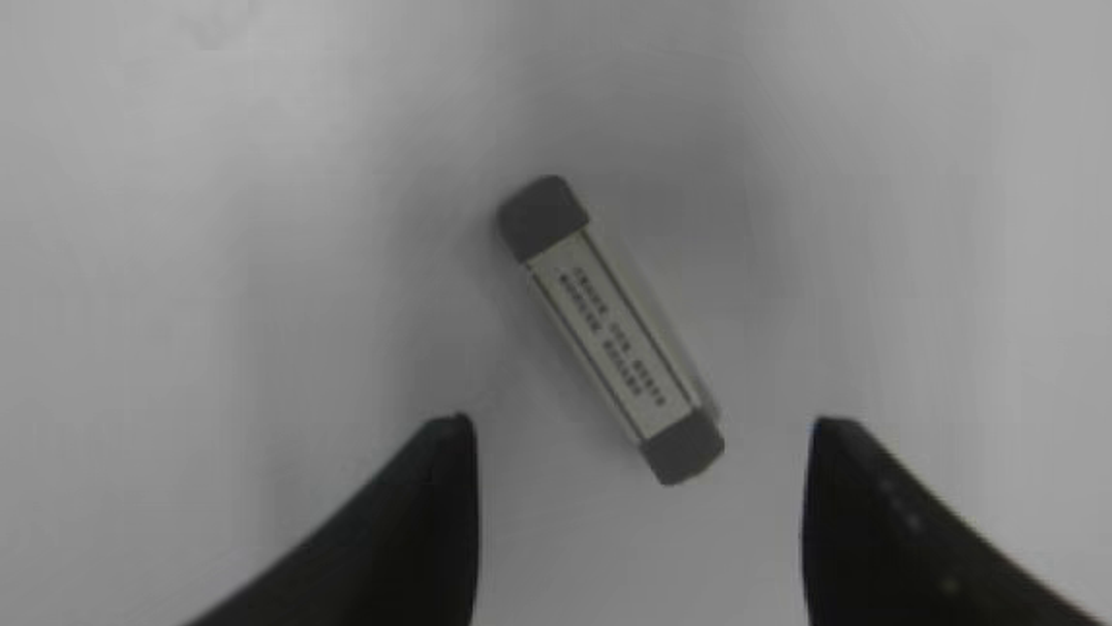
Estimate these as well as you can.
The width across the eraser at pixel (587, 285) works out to 1.8 centimeters.
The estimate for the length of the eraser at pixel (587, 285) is 6.8 centimeters.
